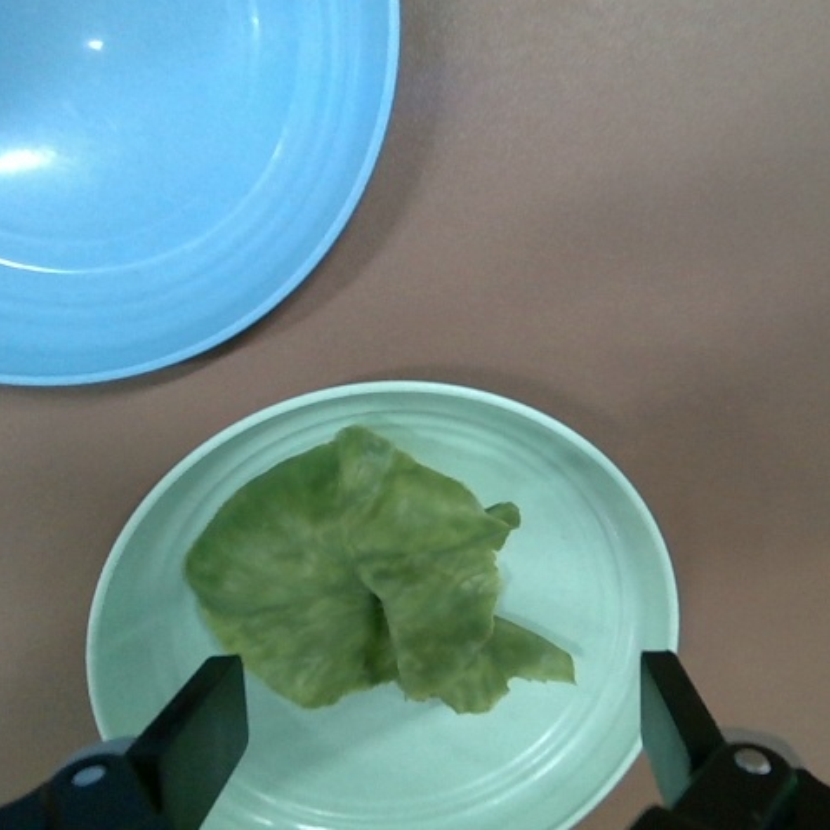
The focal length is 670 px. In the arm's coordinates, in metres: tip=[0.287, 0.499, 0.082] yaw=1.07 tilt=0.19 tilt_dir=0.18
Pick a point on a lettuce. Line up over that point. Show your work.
Lettuce: at (348, 573)
Spot straight below the gripper: (432, 558)
Offset right in the image ≈ -0.028 m
Offset up in the image ≈ -0.006 m
Image right, in the arm's axes = (cos(yaw), sin(yaw)) = (cos(1.07), sin(1.07)) = (0.480, 0.877)
Image up, in the arm's axes = (-sin(yaw), cos(yaw)) = (-0.877, 0.480)
Move = offset right × image right + offset up × image up = -0.028 × (0.480, 0.877) + (-0.006) × (-0.877, 0.480) = (-0.008, -0.027) m
Goal = tip + move = (0.287, 0.499) + (-0.008, -0.027) = (0.279, 0.472) m
Length of the move = √((-0.008)² + (-0.027)²) = 0.028 m
Lined up to begin with (within 0.02 m)? 0.028 ≥ 0.02, so no
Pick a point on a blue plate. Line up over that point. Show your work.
Blue plate: at (150, 162)
Spot straight below the gripper: (432, 558)
Offset right in the image ≈ -0.078 m
Offset up in the image ≈ 0.122 m
Image right, in the arm's axes = (cos(yaw), sin(yaw)) = (cos(1.07), sin(1.07)) = (0.480, 0.877)
Image up, in the arm's axes = (-sin(yaw), cos(yaw)) = (-0.877, 0.480)
Move = offset right × image right + offset up × image up = -0.078 × (0.480, 0.877) + 0.122 × (-0.877, 0.480) = (-0.144, -0.010) m
Goal = tip + move = (0.287, 0.499) + (-0.144, -0.010) = (0.143, 0.489) m
Length of the move = √((-0.144)² + (-0.010)²) = 0.144 m
Lined up to begin with (within 0.02 m)? 0.144 ≥ 0.02, so no
